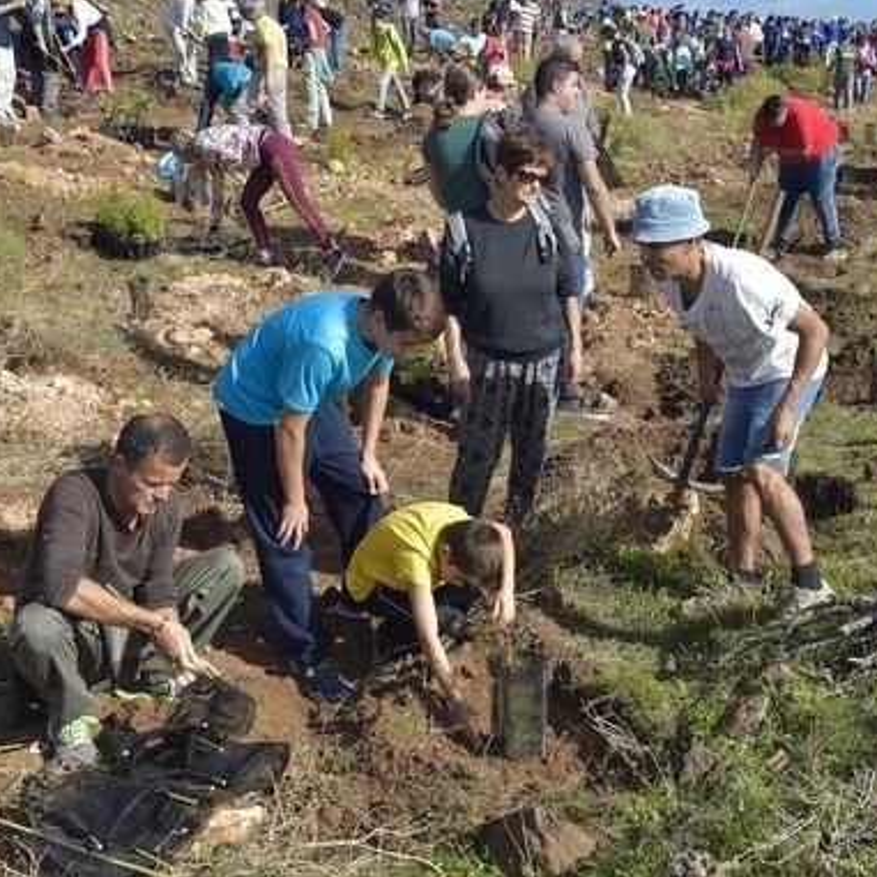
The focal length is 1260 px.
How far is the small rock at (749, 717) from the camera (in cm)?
388.3
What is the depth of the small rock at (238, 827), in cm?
339.8
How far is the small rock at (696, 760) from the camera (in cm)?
368.6
